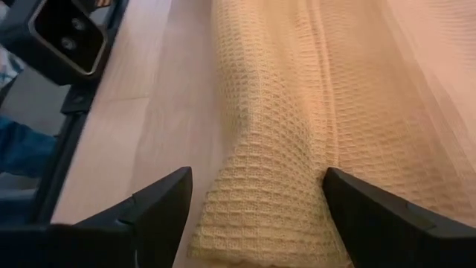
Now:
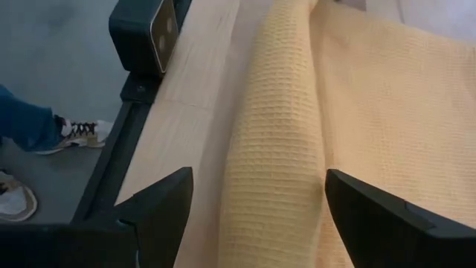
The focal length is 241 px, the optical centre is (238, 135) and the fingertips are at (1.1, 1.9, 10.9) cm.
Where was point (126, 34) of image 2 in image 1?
[19, 43]
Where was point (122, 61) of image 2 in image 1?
[48, 76]
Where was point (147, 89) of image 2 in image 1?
[85, 97]
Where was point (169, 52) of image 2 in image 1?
[95, 50]
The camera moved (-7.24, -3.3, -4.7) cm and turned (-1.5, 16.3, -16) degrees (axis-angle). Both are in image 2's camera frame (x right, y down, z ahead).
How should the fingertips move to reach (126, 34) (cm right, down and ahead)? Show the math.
Match in image 1: (19, 43)
Lens distortion: small
With the camera's turn undone = (19, 43) rotated by (1.5, -16.3, 16) degrees = (-103, -94)
Shift in x = -103 − 126 = -229 px
Pixels from centre = -103 − 238 = -341 px
Depth = (focal length × move right − pixels from centre × move ahead) ÷ shift = (241 × (-7.24) − (-341) × (-4.7)) ÷ (-229) = (-1744.84 − 1602.7) ÷ (-229) = -3347.54 ÷ (-229) = 14.6 cm
Right of the camera = (x − centre x) × depth ÷ focal length = (126 − 238) × 14.6 ÷ 241 = -6.8 cm
Down from the camera = (y − centre y) × depth ÷ focal length = (34 − 135) × 14.6 ÷ 241 = -6.1 cm
From the fingertips = (right, down, depth) − fingertips = (-6.8, -6.1, 14.6) − (1.1, 1.9, 10.9) = (-7.9, -8.0, 3.7) cm
Would closing now pinch that exact spot? no
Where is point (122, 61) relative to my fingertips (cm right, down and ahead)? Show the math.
Match in image 1: (48, 76)
Lens distortion: small
With the camera's turn undone = (48, 76) rotated by (1.5, -16.3, 16) degrees = (-65, -31)
Shift in x = -65 − 122 = -187 px
Pixels from centre = -65 − 238 = -303 px
Depth = (focal length × move right − pixels from centre × move ahead) ÷ shift = (241 × (-7.24) − (-303) × (-4.7)) ÷ (-187) = (-1744.84 − 1424.1) ÷ (-187) = -3168.94 ÷ (-187) = 16.9 cm
Right of the camera = (x − centre x) × depth ÷ focal length = (122 − 238) × 16.9 ÷ 241 = -8.1 cm
Down from the camera = (y − centre y) × depth ÷ focal length = (61 − 135) × 16.9 ÷ 241 = -5.2 cm
From the fingertips = (right, down, depth) − fingertips = (-8.1, -5.2, 16.9) − (1.1, 1.9, 10.9) = (-9.2, -7.1, 6.0) cm
Would closing now pinch that exact spot? no
